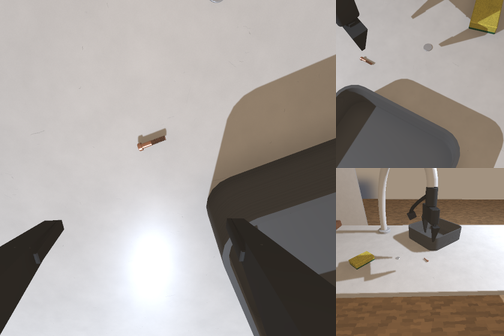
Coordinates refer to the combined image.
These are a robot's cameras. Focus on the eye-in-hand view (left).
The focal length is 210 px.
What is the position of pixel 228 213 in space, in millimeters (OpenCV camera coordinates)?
(61, 46, 207)

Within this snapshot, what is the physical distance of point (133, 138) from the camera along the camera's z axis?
0.780 feet

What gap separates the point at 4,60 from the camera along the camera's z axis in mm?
206

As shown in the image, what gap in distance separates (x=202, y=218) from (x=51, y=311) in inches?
12.33

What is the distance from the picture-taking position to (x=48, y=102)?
0.727 ft

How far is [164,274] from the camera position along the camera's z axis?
1.052 ft

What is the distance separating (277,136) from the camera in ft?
0.780

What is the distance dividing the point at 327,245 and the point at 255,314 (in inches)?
6.54

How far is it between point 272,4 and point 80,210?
31.1 centimetres

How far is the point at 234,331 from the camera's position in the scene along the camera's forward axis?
14.82 inches

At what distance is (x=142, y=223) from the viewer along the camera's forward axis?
0.928ft

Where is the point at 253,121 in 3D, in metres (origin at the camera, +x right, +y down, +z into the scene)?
(0.096, -0.052, 0.231)

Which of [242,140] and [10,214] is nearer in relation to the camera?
[242,140]

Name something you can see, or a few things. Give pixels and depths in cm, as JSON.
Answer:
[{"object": "bolt", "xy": [150, 142], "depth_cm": 23.2}]

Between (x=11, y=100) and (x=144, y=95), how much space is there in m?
0.144

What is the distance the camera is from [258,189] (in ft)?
0.699
